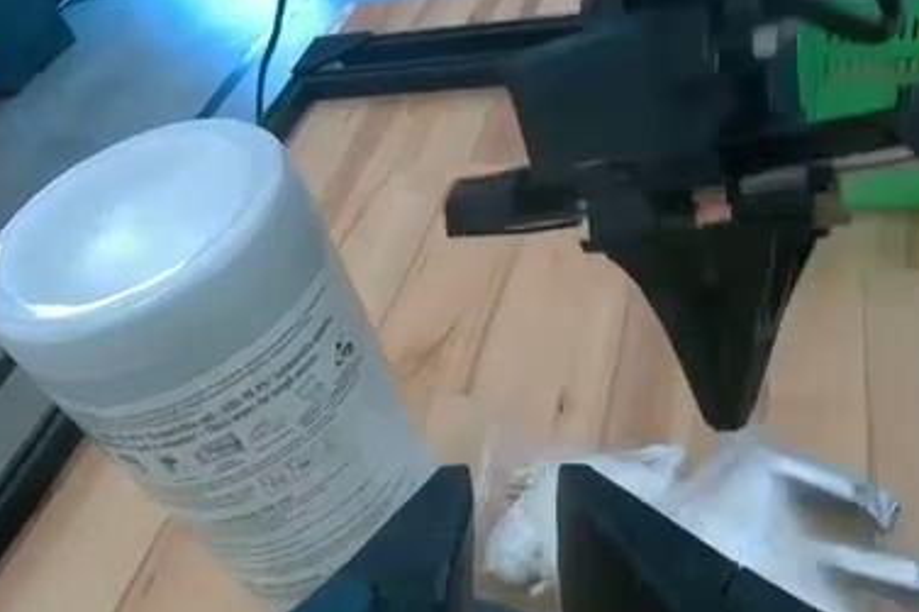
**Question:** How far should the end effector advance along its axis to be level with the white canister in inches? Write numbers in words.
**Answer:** Four inches

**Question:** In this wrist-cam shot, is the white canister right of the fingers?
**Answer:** Nope

